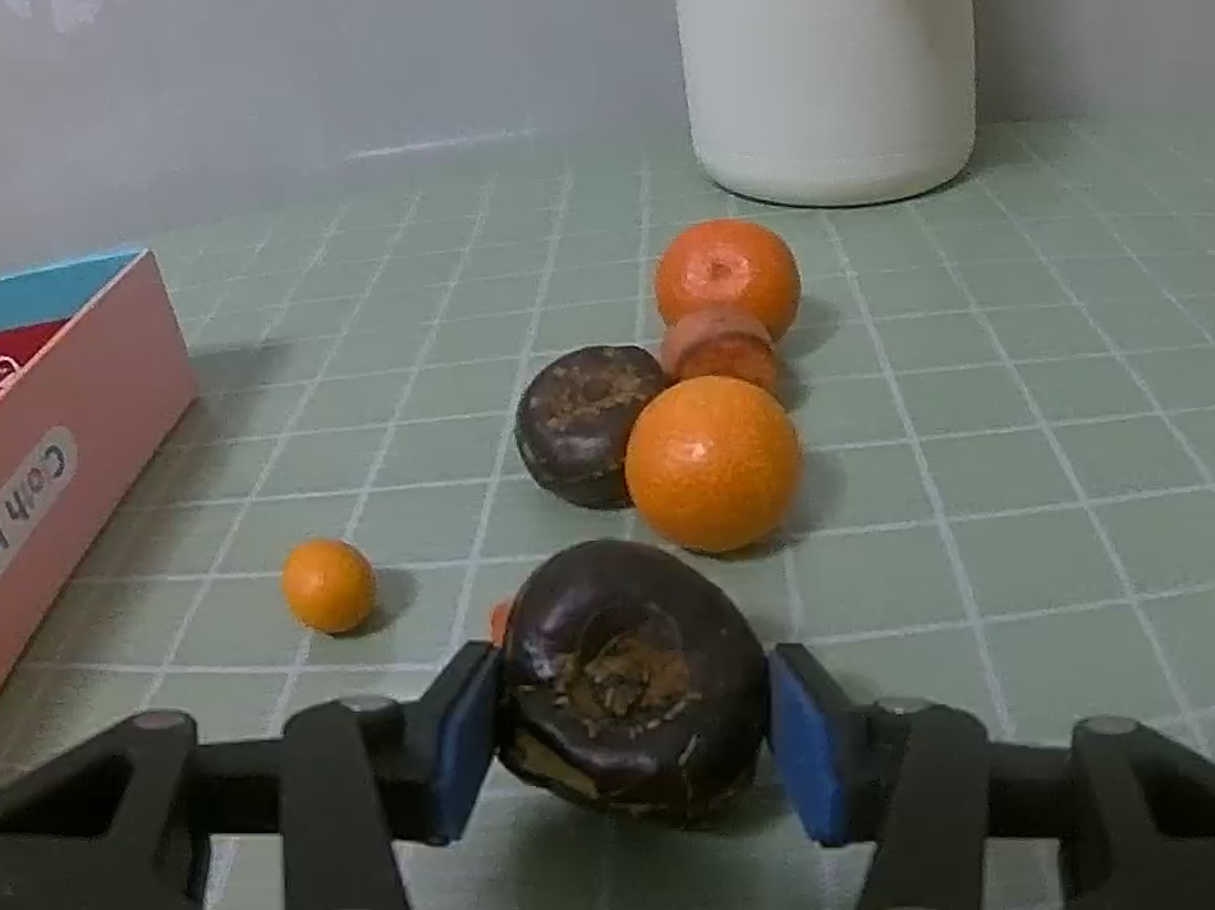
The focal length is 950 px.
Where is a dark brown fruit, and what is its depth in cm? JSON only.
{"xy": [633, 674], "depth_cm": 12.3}
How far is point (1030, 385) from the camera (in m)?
0.245
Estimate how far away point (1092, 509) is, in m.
0.200
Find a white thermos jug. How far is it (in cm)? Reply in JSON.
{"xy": [789, 109], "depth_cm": 34.6}
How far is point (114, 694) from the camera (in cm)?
19.1
